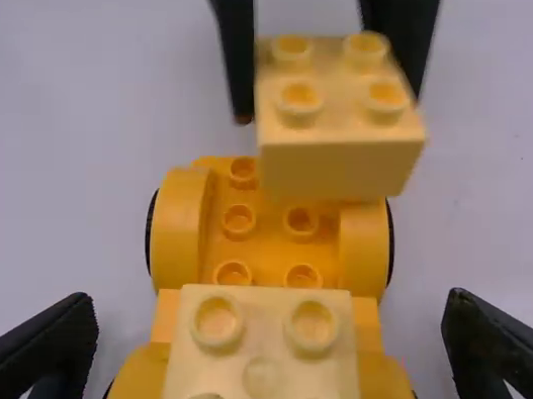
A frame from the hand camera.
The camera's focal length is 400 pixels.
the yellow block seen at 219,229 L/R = left
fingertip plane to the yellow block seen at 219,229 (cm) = 1.3
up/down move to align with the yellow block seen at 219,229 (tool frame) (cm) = 1.5 up
